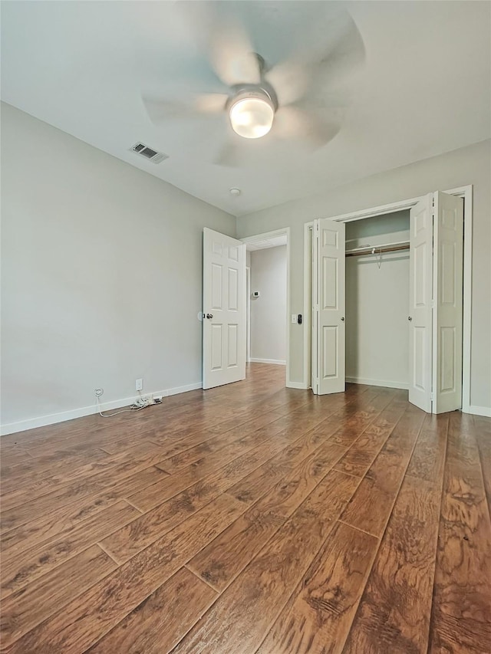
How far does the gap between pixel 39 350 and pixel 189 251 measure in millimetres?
2102

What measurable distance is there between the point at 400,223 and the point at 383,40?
244 cm

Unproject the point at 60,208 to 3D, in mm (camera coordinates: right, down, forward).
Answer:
(-1699, -1084, 2527)

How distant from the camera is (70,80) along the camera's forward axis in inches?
79.0

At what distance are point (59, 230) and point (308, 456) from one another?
9.30 feet

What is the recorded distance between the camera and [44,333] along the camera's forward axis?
242cm

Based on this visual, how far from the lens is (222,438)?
84.0 inches

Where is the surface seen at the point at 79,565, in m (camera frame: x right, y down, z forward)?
(-0.61, 0.88, 1.01)

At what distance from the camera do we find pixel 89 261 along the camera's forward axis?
272cm

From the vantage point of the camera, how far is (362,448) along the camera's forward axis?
76.7 inches

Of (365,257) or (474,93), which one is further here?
(365,257)

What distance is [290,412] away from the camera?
2787 mm

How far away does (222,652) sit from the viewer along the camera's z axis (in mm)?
731

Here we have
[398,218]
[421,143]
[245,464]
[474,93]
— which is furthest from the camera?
[398,218]

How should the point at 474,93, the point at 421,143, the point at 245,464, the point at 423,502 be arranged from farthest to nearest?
the point at 421,143, the point at 474,93, the point at 245,464, the point at 423,502

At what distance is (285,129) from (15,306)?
2.75 metres

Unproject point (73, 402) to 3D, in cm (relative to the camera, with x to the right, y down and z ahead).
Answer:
(-163, 72, 260)

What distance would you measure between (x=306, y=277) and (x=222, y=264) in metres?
1.25

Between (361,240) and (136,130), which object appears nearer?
(136,130)

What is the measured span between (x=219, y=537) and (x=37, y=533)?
0.78m

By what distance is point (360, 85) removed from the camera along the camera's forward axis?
202cm

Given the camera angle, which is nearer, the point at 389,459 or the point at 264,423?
the point at 389,459

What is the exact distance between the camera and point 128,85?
2.04 meters
